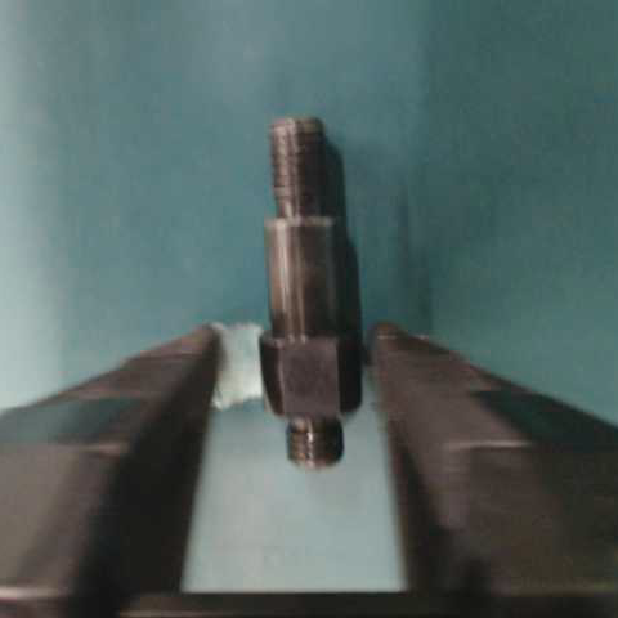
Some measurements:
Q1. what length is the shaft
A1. 6.5 cm

